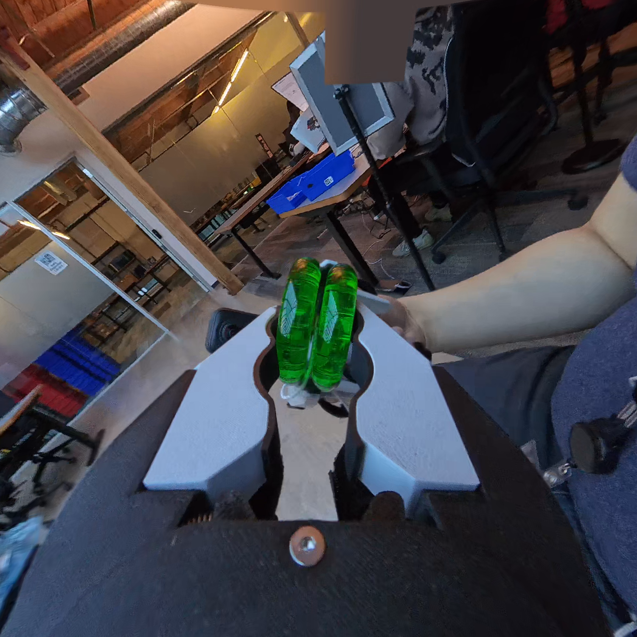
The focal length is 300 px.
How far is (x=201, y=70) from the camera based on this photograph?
4603 mm

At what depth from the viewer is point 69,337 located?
438.2 cm

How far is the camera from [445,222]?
2.06 meters

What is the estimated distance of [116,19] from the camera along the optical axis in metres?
4.00

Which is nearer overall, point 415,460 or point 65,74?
point 415,460

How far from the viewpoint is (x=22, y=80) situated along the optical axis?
279.7cm

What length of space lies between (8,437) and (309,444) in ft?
10.02

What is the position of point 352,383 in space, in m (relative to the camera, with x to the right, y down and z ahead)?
(0.021, 0.040, 0.186)

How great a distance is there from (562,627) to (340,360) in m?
0.09

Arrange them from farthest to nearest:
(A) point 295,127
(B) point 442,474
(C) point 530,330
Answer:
1. (A) point 295,127
2. (C) point 530,330
3. (B) point 442,474

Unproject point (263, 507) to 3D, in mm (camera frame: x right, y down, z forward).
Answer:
(-50, 174, 270)

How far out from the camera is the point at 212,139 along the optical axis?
15.684ft

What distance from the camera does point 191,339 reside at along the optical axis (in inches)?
147.83

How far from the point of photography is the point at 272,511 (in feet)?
0.95

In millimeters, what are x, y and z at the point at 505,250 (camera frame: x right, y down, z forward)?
(868, -308, 1435)

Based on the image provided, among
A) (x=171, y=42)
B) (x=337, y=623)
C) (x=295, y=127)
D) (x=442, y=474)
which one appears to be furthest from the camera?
(x=171, y=42)

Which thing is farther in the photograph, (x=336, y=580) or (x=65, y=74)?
(x=65, y=74)

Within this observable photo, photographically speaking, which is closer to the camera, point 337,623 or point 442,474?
point 337,623

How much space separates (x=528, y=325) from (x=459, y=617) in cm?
33.3

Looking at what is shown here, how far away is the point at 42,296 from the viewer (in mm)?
4046

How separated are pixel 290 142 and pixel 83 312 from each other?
3.70 metres

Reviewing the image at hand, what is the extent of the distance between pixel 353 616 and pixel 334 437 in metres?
1.35

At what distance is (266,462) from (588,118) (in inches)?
86.28
